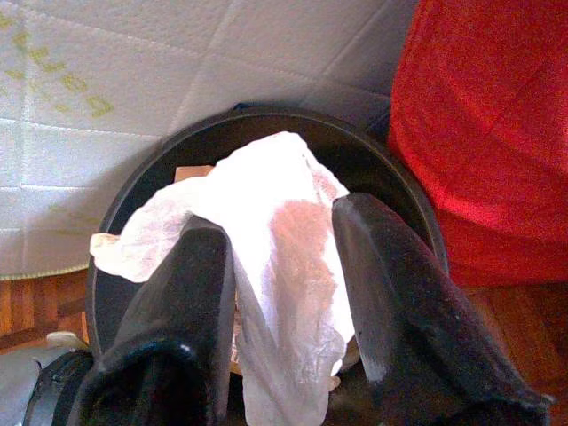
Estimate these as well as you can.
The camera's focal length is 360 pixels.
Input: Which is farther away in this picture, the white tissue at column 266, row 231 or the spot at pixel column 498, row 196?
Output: spot at pixel column 498, row 196
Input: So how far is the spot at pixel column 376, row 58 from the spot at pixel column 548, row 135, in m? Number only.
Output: 0.178
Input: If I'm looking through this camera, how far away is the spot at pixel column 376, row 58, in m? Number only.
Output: 0.298
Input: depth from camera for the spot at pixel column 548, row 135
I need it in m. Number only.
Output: 0.153
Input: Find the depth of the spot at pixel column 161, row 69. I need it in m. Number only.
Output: 0.246
